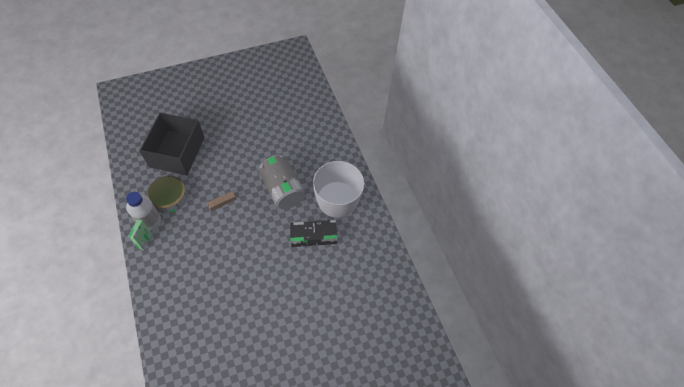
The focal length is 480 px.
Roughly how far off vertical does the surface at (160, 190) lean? Approximately 90 deg
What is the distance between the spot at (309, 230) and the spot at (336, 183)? Approximately 6 inches
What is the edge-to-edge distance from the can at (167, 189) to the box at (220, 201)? Approximately 2 inches
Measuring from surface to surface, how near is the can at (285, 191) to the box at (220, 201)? Approximately 3 inches
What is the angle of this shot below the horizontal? Approximately 60 deg
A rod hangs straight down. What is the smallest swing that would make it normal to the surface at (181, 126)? Approximately 90 deg
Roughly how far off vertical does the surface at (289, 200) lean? Approximately 0 deg
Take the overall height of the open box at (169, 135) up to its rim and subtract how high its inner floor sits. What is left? Approximately 3 inches
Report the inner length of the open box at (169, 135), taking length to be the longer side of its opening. Approximately 4 inches
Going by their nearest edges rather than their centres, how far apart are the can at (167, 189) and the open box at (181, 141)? Approximately 1 inch
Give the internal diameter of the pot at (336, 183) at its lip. Approximately 4 inches
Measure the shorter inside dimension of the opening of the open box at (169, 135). Approximately 4 inches
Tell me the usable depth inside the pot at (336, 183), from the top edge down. Approximately 3 inches
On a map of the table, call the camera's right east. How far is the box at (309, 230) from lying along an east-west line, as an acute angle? Approximately 5 deg
